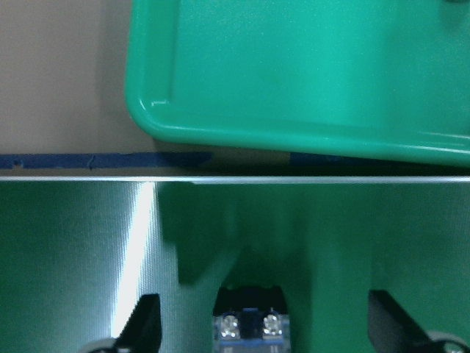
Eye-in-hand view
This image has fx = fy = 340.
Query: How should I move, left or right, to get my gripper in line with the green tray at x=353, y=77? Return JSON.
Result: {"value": "right"}
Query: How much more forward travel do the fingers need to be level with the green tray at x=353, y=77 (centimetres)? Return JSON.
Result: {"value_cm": 7.3}
